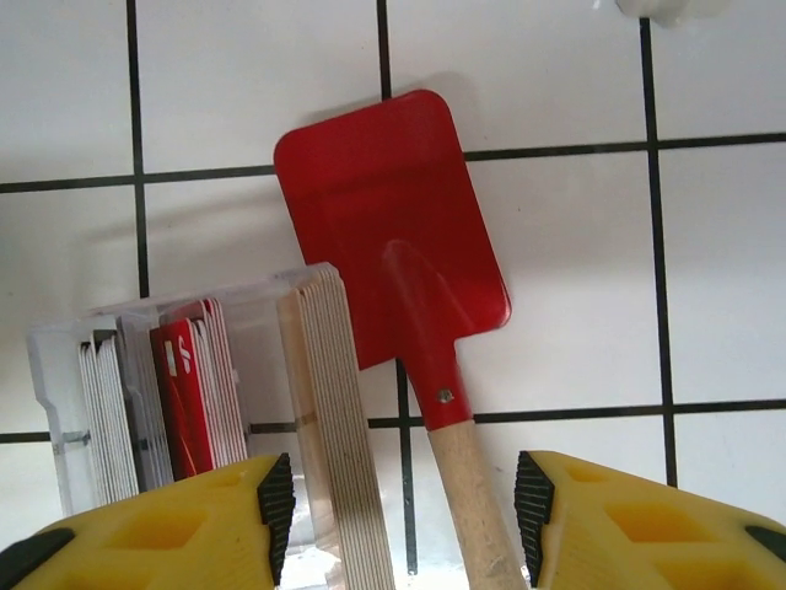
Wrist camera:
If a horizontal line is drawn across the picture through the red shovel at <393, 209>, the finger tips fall below it.
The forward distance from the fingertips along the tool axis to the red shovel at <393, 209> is 103 millimetres.
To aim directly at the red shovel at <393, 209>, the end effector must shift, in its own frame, up.
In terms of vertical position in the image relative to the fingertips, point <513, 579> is further down.
